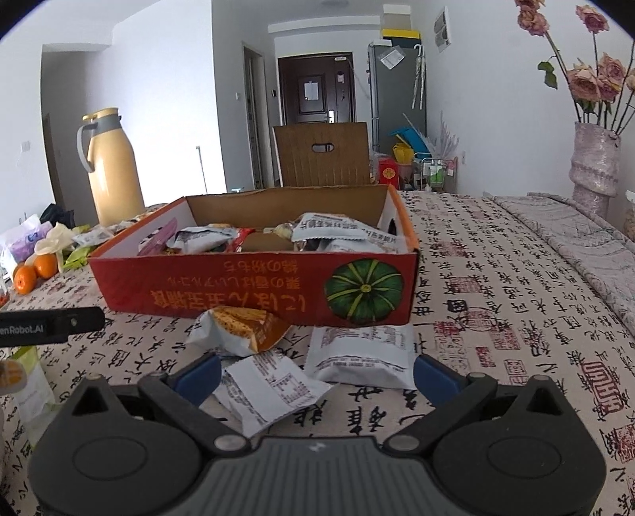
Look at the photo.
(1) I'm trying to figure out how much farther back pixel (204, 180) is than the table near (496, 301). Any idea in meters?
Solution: ~2.40 m.
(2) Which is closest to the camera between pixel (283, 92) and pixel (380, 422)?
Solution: Pixel (380, 422).
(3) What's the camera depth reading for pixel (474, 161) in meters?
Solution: ~1.45 m.
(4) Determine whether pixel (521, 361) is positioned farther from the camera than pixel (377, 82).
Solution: No.
